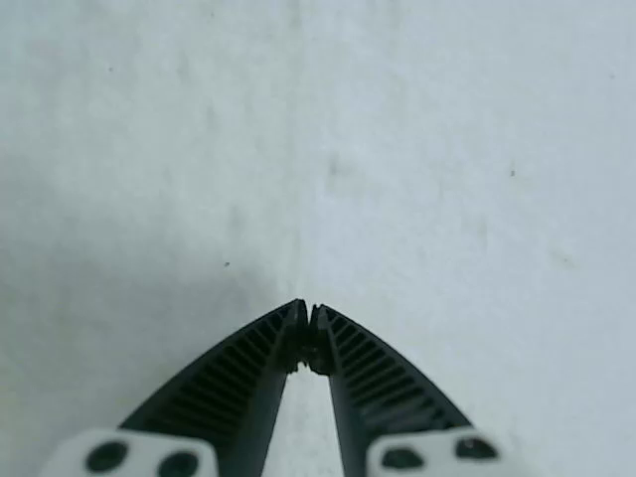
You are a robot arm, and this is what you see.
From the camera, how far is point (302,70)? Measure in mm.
159
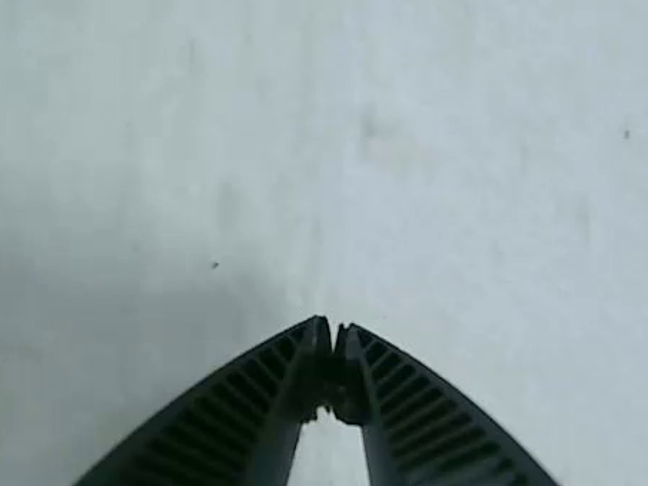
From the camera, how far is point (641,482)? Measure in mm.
191
